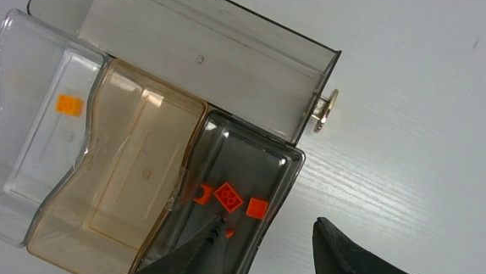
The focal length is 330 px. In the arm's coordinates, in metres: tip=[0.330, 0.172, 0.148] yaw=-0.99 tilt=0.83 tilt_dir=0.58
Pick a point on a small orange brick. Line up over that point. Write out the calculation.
Small orange brick: at (69, 104)
Going straight down, the gripper lands at: (268, 195)
Error right in the image ~ -0.180 m
Error up in the image ~ 0.083 m
Image right, in the arm's axes = (cos(yaw), sin(yaw)) = (cos(-0.99), sin(-0.99)) = (0.549, -0.836)
Image up, in the arm's axes = (-sin(yaw), cos(yaw)) = (0.836, 0.549)
Move = error right * image right + error up * image up = -0.180 * (0.549, -0.836) + 0.083 * (0.836, 0.549) = (-0.029, 0.196) m
Goal = tip + move = (0.330, 0.172) + (-0.029, 0.196) = (0.301, 0.368) m
Length of the move = sqrt((-0.029)**2 + 0.196**2) = 0.198 m
Lined up to begin with (within 0.02 m)? 0.198 >= 0.02, so no
